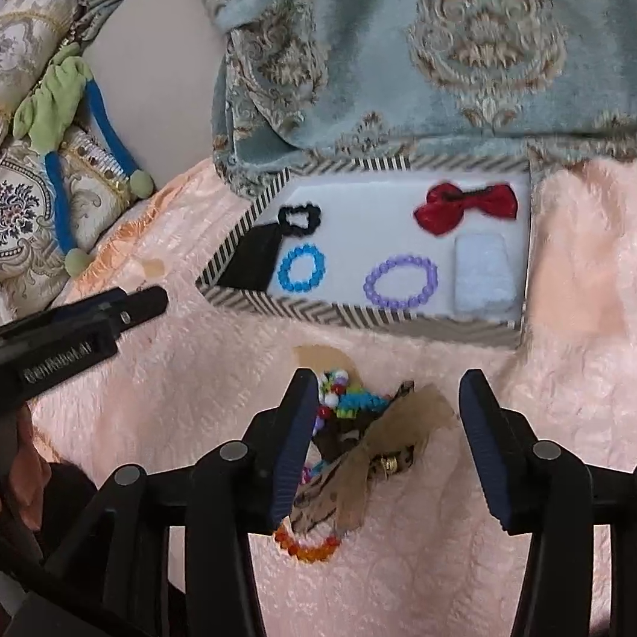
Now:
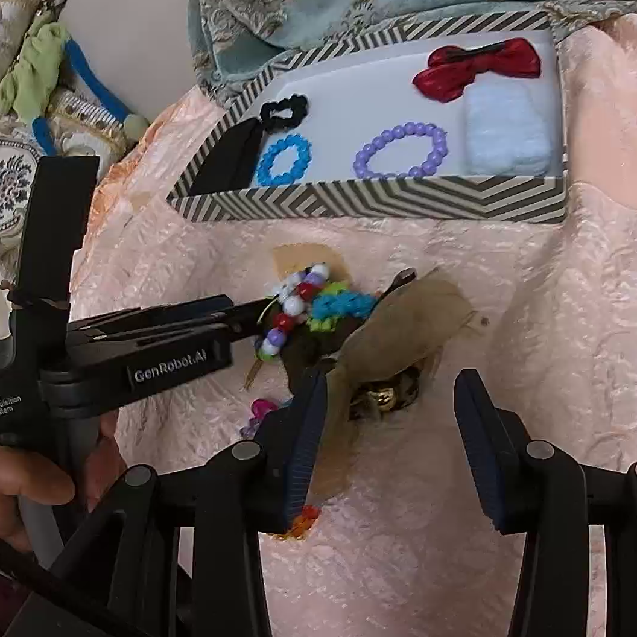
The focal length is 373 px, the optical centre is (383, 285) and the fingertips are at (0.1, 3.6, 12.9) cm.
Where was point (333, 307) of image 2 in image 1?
[357, 403]
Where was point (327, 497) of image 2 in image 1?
[347, 531]
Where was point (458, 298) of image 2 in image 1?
[443, 402]
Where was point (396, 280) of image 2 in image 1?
[401, 389]
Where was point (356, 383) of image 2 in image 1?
[372, 455]
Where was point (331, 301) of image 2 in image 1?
[355, 398]
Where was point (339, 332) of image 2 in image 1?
[358, 420]
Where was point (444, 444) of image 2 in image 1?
[430, 497]
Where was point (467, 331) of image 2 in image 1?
[448, 423]
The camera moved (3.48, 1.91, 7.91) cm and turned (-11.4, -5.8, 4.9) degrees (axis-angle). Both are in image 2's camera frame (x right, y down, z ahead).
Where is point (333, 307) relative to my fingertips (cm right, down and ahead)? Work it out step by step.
Match in image 1: (357, 403)
Lens distortion: small
Corrected for the turn = (357, 403) rotated by (11.4, 5.8, -4.9) degrees = (402, 325)
Parallax in x = 402 - 333 = 69 px
Pixels from centre = 402 - 383 = 19 px
Depth = (focal length * move right - pixels from centre * move ahead) / parallax = (373 * 3.48 - 19 * 7.91) / 69 = (1298.04 - 150.29) / 69 = 1147.75 / 69 = 16.6 cm
Right of the camera = (x - centre x) * depth / focal length = (333 - 383) * 16.6 / 373 = -2.2 cm
Down from the camera = (y - centre y) * depth / focal length = (307 - 285) * 16.6 / 373 = 1.0 cm
From the fingertips = (right, down, depth) - fingertips = (-2.2, 1.0, 16.6) - (0.1, 3.6, 12.9) = (-2.3, -2.6, 3.7) cm
Between the fingers? no
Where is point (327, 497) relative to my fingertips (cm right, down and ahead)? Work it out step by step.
Match in image 1: (347, 531)
Lens distortion: noticeable, but triangulation still works here
Corrected for the turn = (347, 531) rotated by (11.4, 5.8, -4.9) degrees = (403, 436)
Parallax in x = 403 - 327 = 76 px
Pixels from centre = 403 - 383 = 20 px
Depth = (focal length * move right - pixels from centre * move ahead) / parallax = (373 * 3.48 - 20 * 7.91) / 76 = (1298.04 - 158.2) / 76 = 1139.84 / 76 = 15.0 cm
Right of the camera ≈ -2.5 cm
Down from the camera ≈ 9.8 cm
From the fingertips = (right, down, depth) - fingertips = (-2.5, 9.8, 15.0) - (0.1, 3.6, 12.9) = (-2.6, 6.2, 2.1) cm
Between the fingers? no
